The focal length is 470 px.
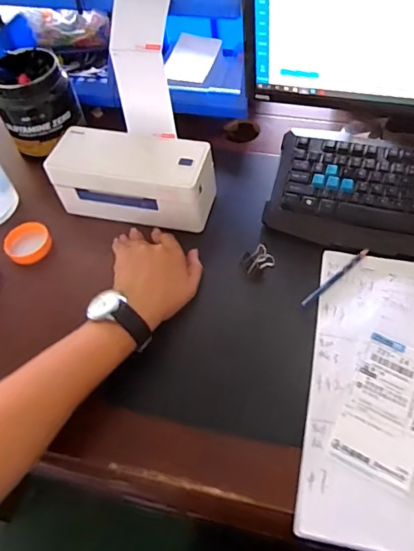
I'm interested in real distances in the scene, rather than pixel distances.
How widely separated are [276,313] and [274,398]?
10.0cm

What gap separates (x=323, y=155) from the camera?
2.079ft

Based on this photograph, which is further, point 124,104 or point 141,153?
point 124,104

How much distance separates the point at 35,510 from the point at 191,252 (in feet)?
3.280

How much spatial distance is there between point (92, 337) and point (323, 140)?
1.323 feet

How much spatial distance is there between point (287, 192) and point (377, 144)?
152mm

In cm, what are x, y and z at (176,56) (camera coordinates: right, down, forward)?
(-5.5, -38.4, 78.3)

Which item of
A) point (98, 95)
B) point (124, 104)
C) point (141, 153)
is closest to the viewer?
point (141, 153)

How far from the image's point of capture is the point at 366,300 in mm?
550

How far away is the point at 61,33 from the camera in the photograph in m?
0.823

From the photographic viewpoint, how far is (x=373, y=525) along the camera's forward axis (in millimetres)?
435

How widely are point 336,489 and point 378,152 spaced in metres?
0.416

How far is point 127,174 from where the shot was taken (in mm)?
609

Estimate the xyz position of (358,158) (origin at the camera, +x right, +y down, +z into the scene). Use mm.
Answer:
(209, -163, 625)

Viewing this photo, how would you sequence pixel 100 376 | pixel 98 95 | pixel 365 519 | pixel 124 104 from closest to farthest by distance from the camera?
pixel 365 519
pixel 100 376
pixel 124 104
pixel 98 95

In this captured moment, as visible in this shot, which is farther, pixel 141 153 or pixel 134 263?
pixel 141 153

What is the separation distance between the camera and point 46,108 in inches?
26.84

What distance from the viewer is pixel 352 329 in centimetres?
53.3

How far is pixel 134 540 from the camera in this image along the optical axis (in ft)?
4.224

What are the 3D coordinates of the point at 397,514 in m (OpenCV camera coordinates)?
(0.165, 0.202, 0.436)

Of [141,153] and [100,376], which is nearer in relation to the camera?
[100,376]

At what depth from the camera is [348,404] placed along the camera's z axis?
48.8cm

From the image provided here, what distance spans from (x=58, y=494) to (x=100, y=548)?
16.2cm
